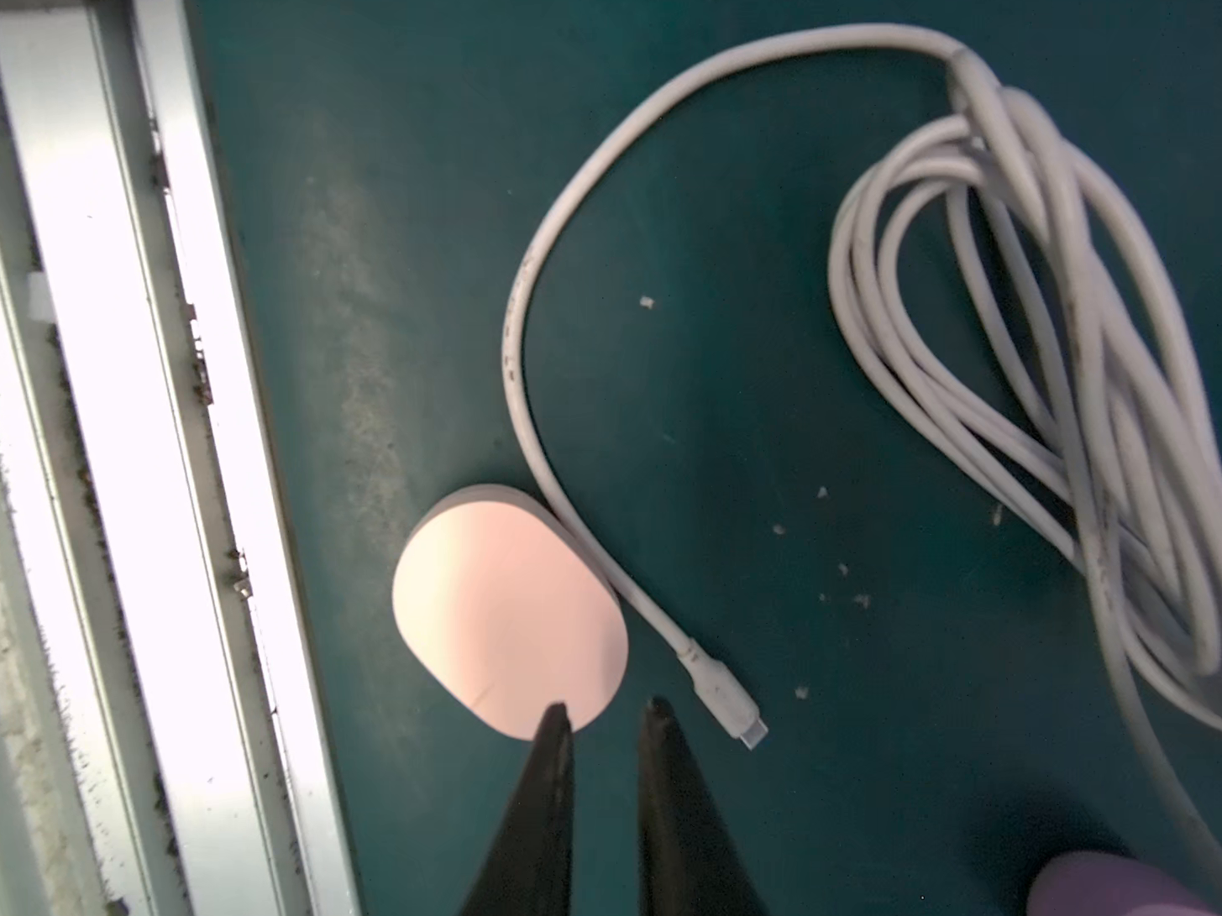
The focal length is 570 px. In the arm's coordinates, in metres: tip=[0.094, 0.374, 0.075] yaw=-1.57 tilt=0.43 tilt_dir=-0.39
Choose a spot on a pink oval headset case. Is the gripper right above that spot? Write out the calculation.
Pink oval headset case: at (506, 609)
Going straight down, the gripper lands at: (589, 642)
Offset right in the picture ≈ -0.020 m
Offset up in the picture ≈ 0.008 m
Picture right, in the arm's axes = (cos(yaw), sin(yaw)) = (cos(-1.57), sin(-1.57)) = (0.001, -1.000)
Picture up, in the arm's axes = (-sin(yaw), cos(yaw)) = (1.000, 0.001)
Move = offset right × picture right + offset up × picture up = -0.020 × (0.001, -1.000) + 0.008 × (1.000, 0.001) = (0.008, 0.020) m
Goal = tip + move = (0.094, 0.374) + (0.008, 0.020) = (0.102, 0.394) m
Distance to move = √(0.008² + 0.020²) = 0.022 m
Lined up (within 0.02 m)? 0.022 ≥ 0.02, so no
